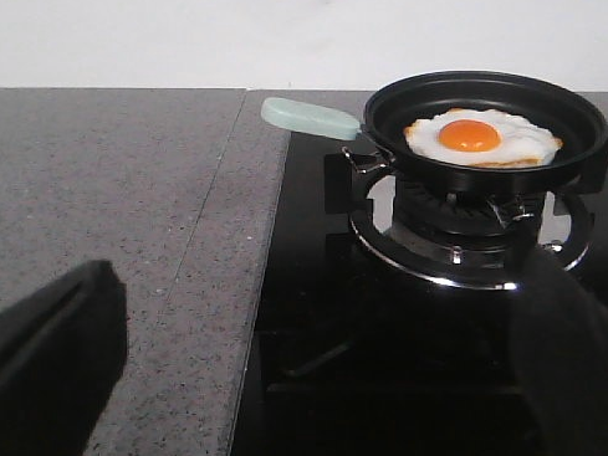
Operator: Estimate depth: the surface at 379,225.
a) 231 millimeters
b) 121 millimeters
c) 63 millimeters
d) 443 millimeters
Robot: d)
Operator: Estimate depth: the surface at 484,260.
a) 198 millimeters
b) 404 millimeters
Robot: b)
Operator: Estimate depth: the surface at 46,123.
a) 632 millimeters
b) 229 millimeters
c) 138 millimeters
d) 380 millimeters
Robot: a)
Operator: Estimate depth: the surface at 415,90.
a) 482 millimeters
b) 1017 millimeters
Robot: a)
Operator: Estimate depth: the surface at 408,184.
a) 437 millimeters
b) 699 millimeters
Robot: a)
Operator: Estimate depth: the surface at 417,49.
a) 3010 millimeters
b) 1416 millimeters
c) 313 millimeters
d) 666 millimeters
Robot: d)
